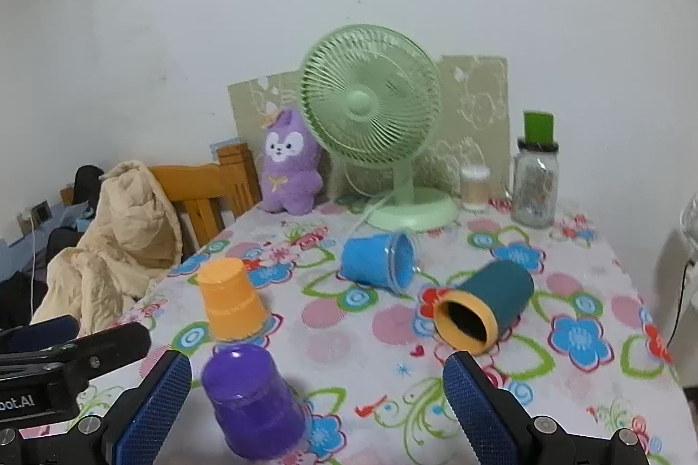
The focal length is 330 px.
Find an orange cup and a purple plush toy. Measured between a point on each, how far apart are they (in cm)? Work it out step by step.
Orange cup: at (236, 313), depth ≈ 34.2 cm
Purple plush toy: at (290, 176), depth ≈ 64.1 cm
Difference across the image ≈ 22.5 cm
Depth difference = 64.1 − 34.2 = 29.9 cm
Straight-line distance = √(difference across the image² + depth difference²) = √(22.5² + 29.9²) = 37.4 cm
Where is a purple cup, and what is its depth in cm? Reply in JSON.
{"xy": [260, 416], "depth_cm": 20.6}
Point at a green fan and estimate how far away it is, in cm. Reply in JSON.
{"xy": [371, 100], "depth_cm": 40.3}
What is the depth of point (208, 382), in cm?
21.1
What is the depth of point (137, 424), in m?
0.07
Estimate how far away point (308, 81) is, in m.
0.45
